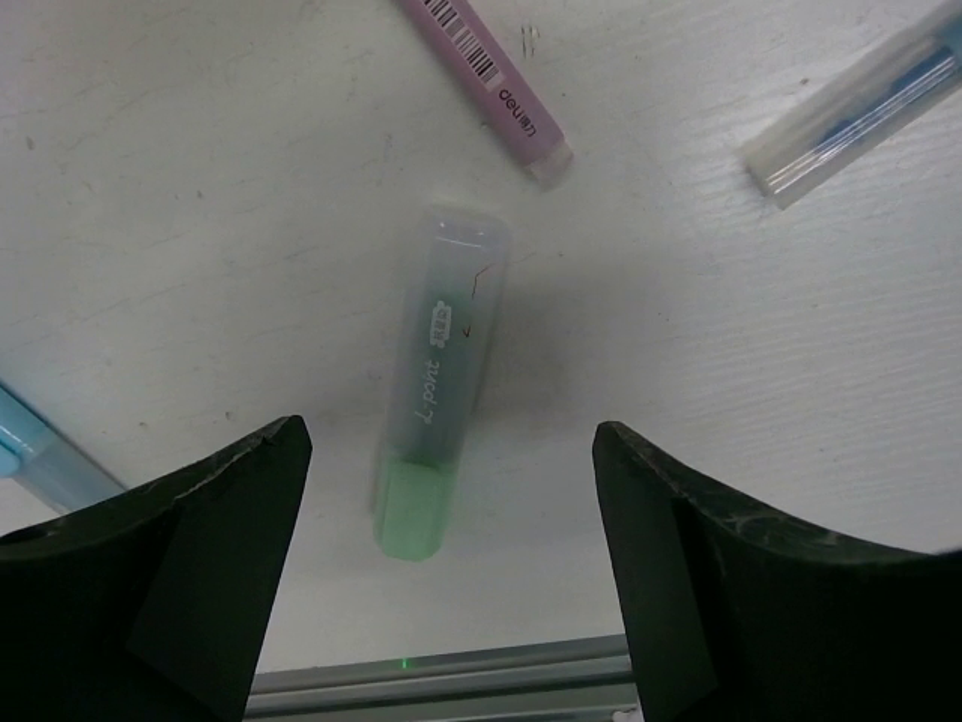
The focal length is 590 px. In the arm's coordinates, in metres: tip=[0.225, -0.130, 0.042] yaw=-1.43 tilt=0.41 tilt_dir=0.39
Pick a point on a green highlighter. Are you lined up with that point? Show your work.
Green highlighter: at (453, 304)
Spot straight below the gripper: (458, 395)
Gap right in the picture ≈ -0.002 m
Gap up in the picture ≈ 0.026 m
Picture right, in the arm's axes = (cos(yaw), sin(yaw)) = (cos(-1.43), sin(-1.43)) = (0.140, -0.990)
Picture up, in the arm's axes = (-sin(yaw), cos(yaw)) = (0.990, 0.140)
Move = gap right · picture right + gap up · picture up = -0.002 · (0.140, -0.990) + 0.026 · (0.990, 0.140) = (0.025, 0.006) m
New position = tip + move = (0.225, -0.130) + (0.025, 0.006) = (0.250, -0.124) m
Length of the move = √(0.025² + 0.006²) = 0.026 m
Lined up (within 0.02 m)? 0.026 ≥ 0.02, so no
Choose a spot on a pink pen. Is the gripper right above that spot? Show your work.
Pink pen: at (448, 23)
Spot straight below the gripper: (458, 395)
Gap right in the picture ≈ -0.001 m
Gap up in the picture ≈ 0.091 m
Picture right, in the arm's axes = (cos(yaw), sin(yaw)) = (cos(-1.43), sin(-1.43)) = (0.140, -0.990)
Picture up, in the arm's axes = (-sin(yaw), cos(yaw)) = (0.990, 0.140)
Move = gap right · picture right + gap up · picture up = -0.001 · (0.140, -0.990) + 0.091 · (0.990, 0.140) = (0.090, 0.014) m
New position = tip + move = (0.225, -0.130) + (0.090, 0.014) = (0.315, -0.116) m
Length of the move = √(0.090² + 0.014²) = 0.091 m
Lined up (within 0.02 m)? 0.091 ≥ 0.02, so no
